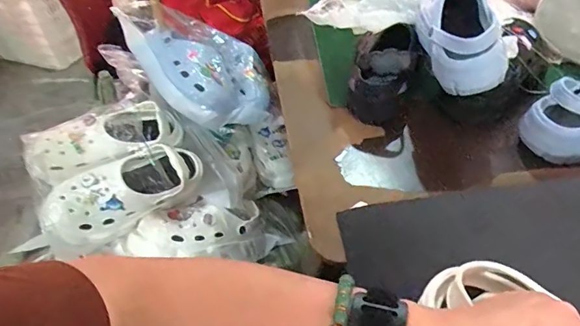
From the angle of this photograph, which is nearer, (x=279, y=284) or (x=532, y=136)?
(x=279, y=284)

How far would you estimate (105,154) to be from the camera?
767 mm

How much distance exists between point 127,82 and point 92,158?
0.25 metres

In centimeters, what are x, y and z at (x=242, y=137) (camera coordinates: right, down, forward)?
(-9.9, -5.3, 90.9)

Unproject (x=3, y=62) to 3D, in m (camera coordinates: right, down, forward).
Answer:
(-1.205, -0.425, 1.851)

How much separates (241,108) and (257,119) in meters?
0.07

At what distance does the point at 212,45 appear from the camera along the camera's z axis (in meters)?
0.86

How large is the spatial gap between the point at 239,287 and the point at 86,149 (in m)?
0.57

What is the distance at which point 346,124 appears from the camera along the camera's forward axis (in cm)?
72.6

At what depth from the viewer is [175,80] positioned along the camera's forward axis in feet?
2.74

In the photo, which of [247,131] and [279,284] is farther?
[247,131]

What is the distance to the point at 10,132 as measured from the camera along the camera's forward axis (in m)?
1.57

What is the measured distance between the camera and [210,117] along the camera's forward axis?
2.559 ft

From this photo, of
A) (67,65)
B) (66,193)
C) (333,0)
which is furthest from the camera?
(67,65)

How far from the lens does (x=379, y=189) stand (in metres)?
0.67

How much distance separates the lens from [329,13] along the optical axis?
0.81m

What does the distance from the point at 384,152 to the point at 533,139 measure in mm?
227

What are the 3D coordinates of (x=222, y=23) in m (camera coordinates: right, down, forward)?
(-0.191, -0.395, 1.246)

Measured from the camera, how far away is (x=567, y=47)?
0.83m

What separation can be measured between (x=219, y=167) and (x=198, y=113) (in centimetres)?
10.8

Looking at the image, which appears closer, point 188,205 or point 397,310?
point 397,310

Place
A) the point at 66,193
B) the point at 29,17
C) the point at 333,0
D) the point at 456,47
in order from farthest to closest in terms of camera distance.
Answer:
the point at 29,17 → the point at 333,0 → the point at 66,193 → the point at 456,47

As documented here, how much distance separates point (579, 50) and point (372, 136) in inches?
17.58
